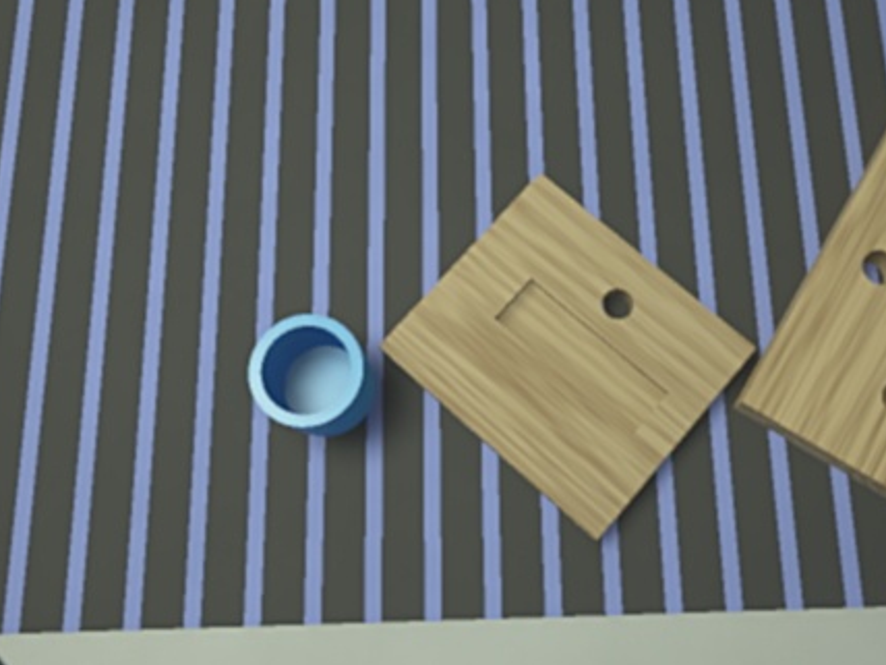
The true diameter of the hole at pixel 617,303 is 1.5 centimeters.
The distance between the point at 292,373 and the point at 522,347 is 10.9 centimeters.
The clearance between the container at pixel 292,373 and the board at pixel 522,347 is 0.7 centimeters.
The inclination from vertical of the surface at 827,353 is 90 deg.
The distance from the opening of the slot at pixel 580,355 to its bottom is 0.6 centimeters.
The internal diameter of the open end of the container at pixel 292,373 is 3.9 centimeters.
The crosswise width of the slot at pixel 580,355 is 2.6 centimeters.
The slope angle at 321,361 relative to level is 0 deg.
